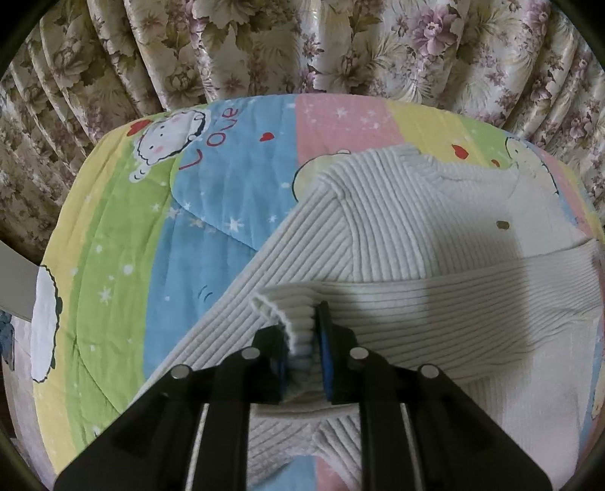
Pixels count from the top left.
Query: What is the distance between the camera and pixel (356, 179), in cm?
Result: ~16.4 cm
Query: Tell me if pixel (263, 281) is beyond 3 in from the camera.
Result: yep
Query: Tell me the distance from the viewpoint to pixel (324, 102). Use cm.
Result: ~23.4 cm
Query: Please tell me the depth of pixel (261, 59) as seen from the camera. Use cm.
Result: ~36.9 cm
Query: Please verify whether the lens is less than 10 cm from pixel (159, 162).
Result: nope
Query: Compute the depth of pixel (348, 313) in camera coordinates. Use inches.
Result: ~4.9 in
